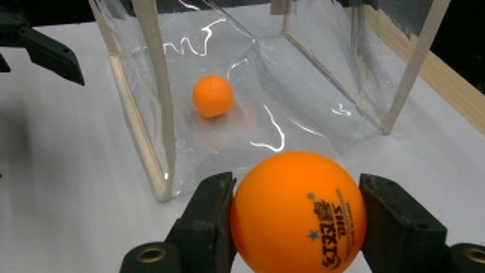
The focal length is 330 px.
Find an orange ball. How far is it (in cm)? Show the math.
Location: (213, 94)
Endpoints: (193, 97), (234, 97)
Size in the image = 234 − 193 = 41 px
Actual size ≈ 3.7 cm
Depth = focal length × actual size / size in the image = 330 × 3.7 / 41 = 29.8 cm
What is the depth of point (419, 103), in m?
0.38
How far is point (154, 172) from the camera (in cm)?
27.0
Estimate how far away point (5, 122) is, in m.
0.29
